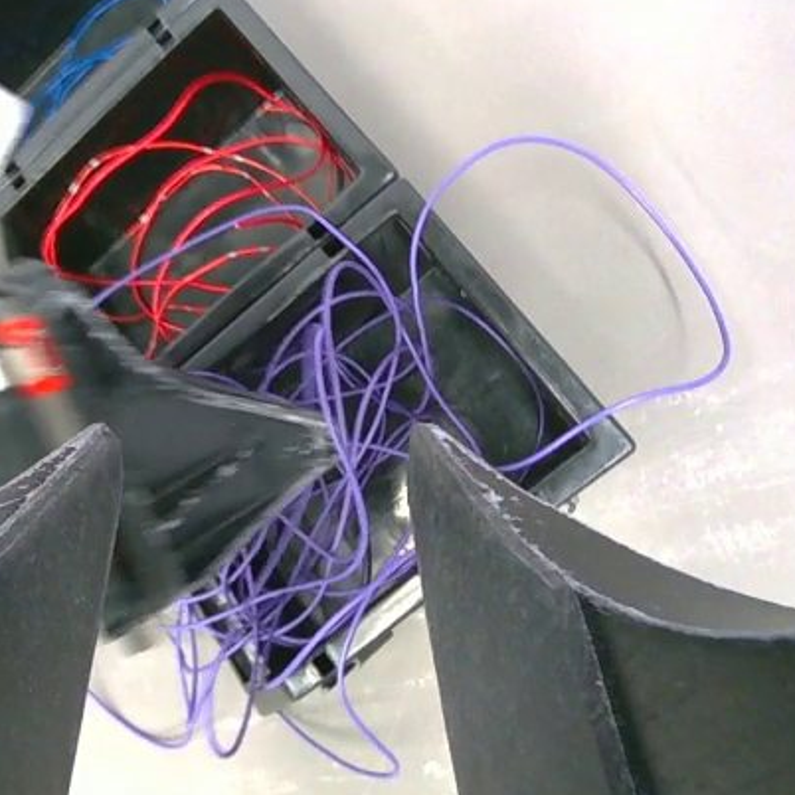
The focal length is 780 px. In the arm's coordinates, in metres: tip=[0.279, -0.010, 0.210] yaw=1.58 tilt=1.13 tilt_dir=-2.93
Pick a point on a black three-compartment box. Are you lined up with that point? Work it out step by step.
Black three-compartment box: pixel (20, 10)
Where the gripper would land, going straight down: (449, 474)
Offset right in the picture ≈ -0.195 m
Offset up in the picture ≈ 0.233 m
Picture right, in the arm's axes = (cos(yaw), sin(yaw)) = (cos(1.58), sin(1.58)) = (-0.009, 1.000)
Picture up, in the arm's axes = (-sin(yaw), cos(yaw)) = (-1.000, -0.009)
Move = offset right × picture right + offset up × picture up = -0.195 × (-0.009, 1.000) + 0.233 × (-1.000, -0.009) = (-0.231, -0.197) m
Target = tip + move = (0.279, -0.010) + (-0.231, -0.197) = (0.048, -0.207) m
Length of the move = √((-0.231)² + (-0.197)²) = 0.304 m
Lined up (within 0.02 m)? 0.304 ≥ 0.02, so no
